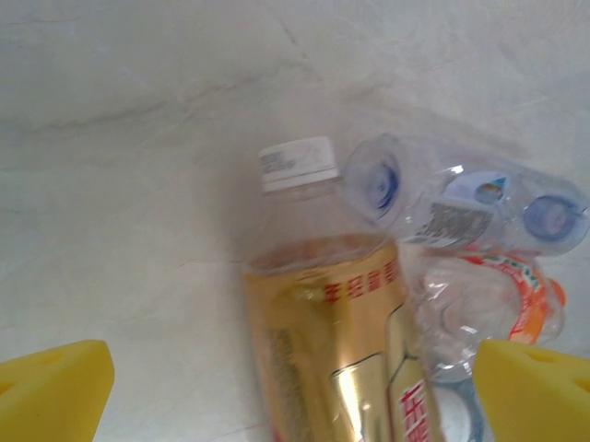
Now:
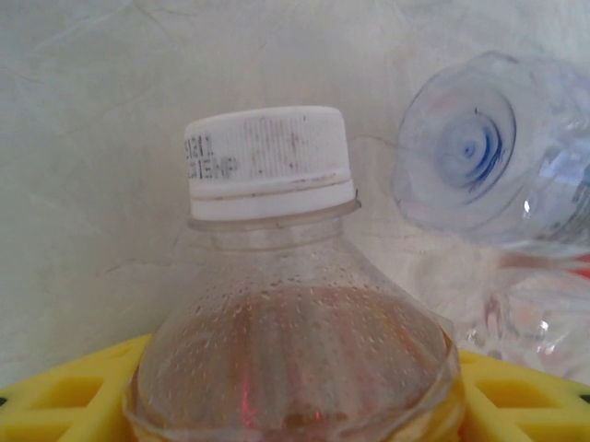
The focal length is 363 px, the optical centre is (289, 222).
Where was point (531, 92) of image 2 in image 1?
[405, 157]
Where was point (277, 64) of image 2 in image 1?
[269, 141]
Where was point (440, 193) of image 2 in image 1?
[367, 212]
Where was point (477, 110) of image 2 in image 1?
[383, 164]
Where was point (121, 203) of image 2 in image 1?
[185, 226]
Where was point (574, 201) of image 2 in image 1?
[431, 212]
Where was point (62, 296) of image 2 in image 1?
[155, 280]
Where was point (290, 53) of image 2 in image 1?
[276, 134]
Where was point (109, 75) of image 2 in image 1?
[178, 155]
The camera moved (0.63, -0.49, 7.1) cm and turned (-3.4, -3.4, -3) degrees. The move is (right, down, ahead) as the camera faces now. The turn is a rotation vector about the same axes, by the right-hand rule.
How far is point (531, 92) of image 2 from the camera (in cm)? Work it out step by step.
In image 1: (405, 157)
Lens distortion: small
With the camera's turn undone = (405, 157) rotated by (3.4, 3.4, 3) degrees = (435, 140)
Disparity in x = 435 - 531 = -96 px
Pixels from centre = 435 - 289 = 146 px
Depth = (focal length × move right - pixels from centre × move ahead) / disparity = (363 × 0.63 - 146 × 7.1) / (-96) = (228.69 - 1036.6) / (-96) = -807.91 / (-96) = 8.4 cm
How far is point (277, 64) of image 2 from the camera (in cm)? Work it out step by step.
In image 1: (269, 141)
Lens distortion: small
With the camera's turn undone = (269, 141) rotated by (3.4, 3.4, 3) degrees = (295, 118)
Disparity in y = 118 - 64 = 54 px
Pixels from centre = 118 - 222 = -104 px
Depth = (focal length × move down - pixels from centre × move ahead) / disparity = (363 × (-0.49) - (-104) × 7.1) / 54 = (-177.87 - (-738.4)) / 54 = 560.53 / 54 = 10.4 cm
